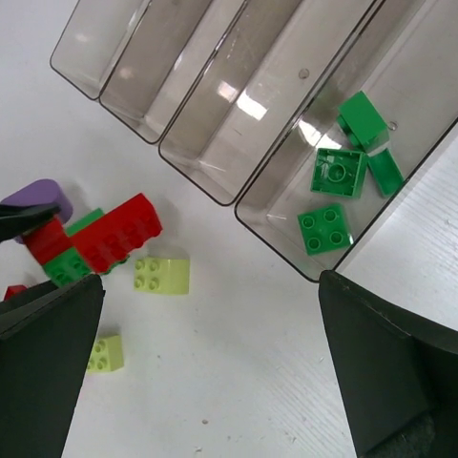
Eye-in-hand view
**Question:** Which word, right or left, makes 'the green brick at (323, 226) is not to the ___ of the gripper' false from the camera's view?
**Answer:** right

**Question:** Loading items starting from the right side of the image, is the green brick at (323, 226) loaded after or before the red plastic two-by-four lego brick at (105, 242)?
**Answer:** before

